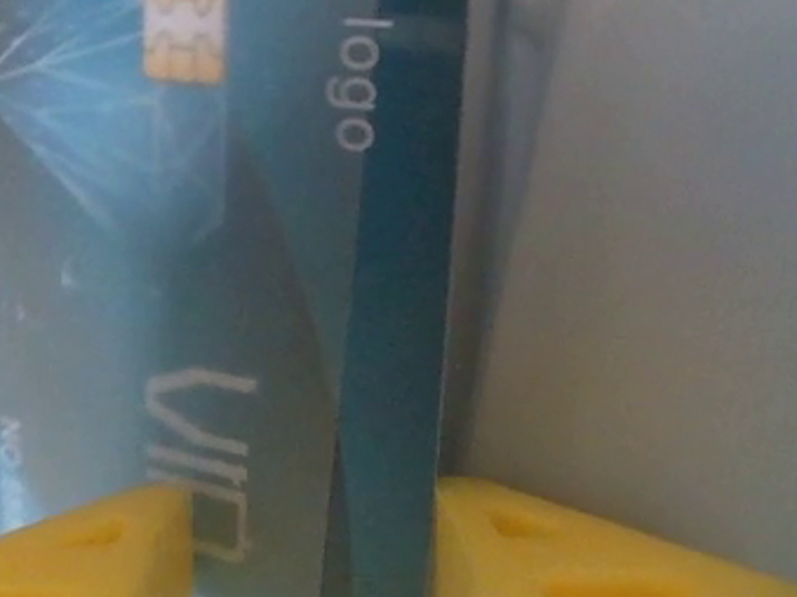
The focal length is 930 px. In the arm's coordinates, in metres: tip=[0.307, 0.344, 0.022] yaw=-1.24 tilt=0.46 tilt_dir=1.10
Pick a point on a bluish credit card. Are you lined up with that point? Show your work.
Bluish credit card: at (217, 177)
Spot straight below the gripper: (306, 528)
Error right in the image ~ -0.005 m
Error up in the image ~ 0.037 m
Image right, in the arm's axes = (cos(yaw), sin(yaw)) = (cos(-1.24), sin(-1.24)) = (0.325, -0.946)
Image up, in the arm's axes = (-sin(yaw), cos(yaw)) = (0.946, 0.325)
Move = error right * image right + error up * image up = -0.005 * (0.325, -0.946) + 0.037 * (0.946, 0.325) = (0.033, 0.017) m
Target = tip + move = (0.307, 0.344) + (0.033, 0.017) = (0.340, 0.361) m
Length of the move = sqrt(0.033**2 + 0.017**2) = 0.037 m
Lined up (within 0.02 m)? 0.037 >= 0.02, so no
